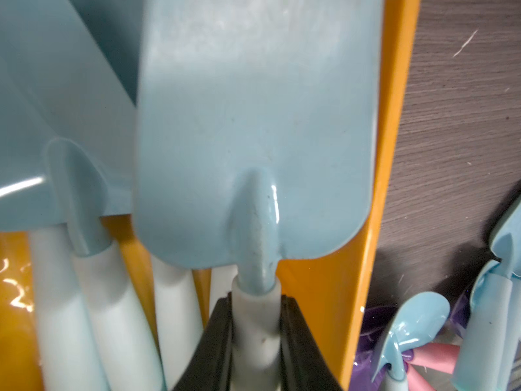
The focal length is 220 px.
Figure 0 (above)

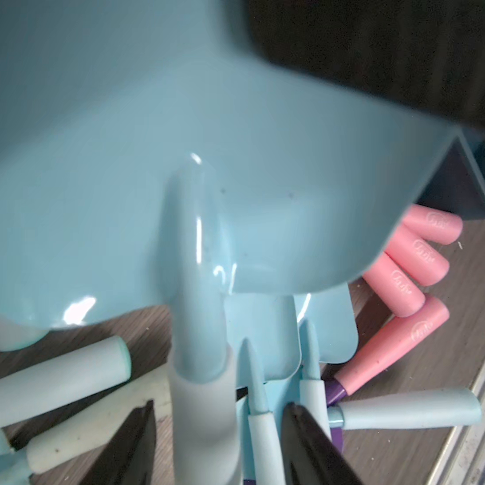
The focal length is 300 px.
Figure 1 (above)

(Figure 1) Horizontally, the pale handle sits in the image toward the left.
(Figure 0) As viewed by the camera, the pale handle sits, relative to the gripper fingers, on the left.
